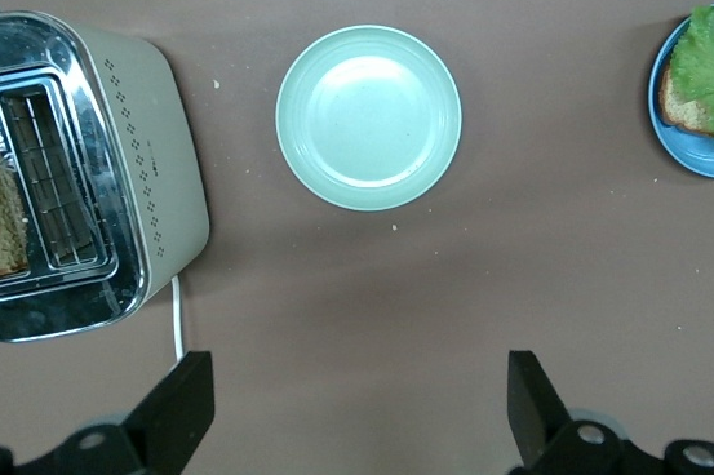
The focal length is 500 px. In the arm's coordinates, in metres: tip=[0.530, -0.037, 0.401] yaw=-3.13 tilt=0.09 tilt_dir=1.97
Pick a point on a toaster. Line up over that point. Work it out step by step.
Toaster: at (81, 109)
Where the gripper would land: (372, 166)
Gap right in the image ≈ -0.212 m
Gap up in the image ≈ 0.076 m
Image right, in the arm's axes = (cos(yaw), sin(yaw)) = (cos(-3.13), sin(-3.13)) = (-1.000, -0.012)
Image up, in the arm's axes = (-sin(yaw), cos(yaw)) = (0.012, -1.000)
Move = gap right · image right + gap up · image up = -0.212 · (-1.000, -0.012) + 0.076 · (0.012, -1.000) = (0.213, -0.073) m
Goal = tip + move = (0.530, -0.037) + (0.213, -0.073) = (0.743, -0.110) m
Distance to move = √(0.213² + (-0.073)²) = 0.225 m
Lined up before moving (within 0.02 m)? 0.225 ≥ 0.02, so no
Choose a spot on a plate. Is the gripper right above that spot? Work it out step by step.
Plate: at (368, 111)
Where the gripper would land: (372, 166)
Gap right in the image ≈ -0.003 m
Gap up in the image ≈ 0.061 m
Image right, in the arm's axes = (cos(yaw), sin(yaw)) = (cos(-3.13), sin(-3.13)) = (-1.000, -0.012)
Image up, in the arm's axes = (-sin(yaw), cos(yaw)) = (0.012, -1.000)
Move = gap right · image right + gap up · image up = -0.003 · (-1.000, -0.012) + 0.061 · (0.012, -1.000) = (0.004, -0.061) m
Goal = tip + move = (0.530, -0.037) + (0.004, -0.061) = (0.534, -0.098) m
Distance to move = √(0.004² + (-0.061)²) = 0.061 m
Lined up (within 0.02 m)? 0.061 ≥ 0.02, so no
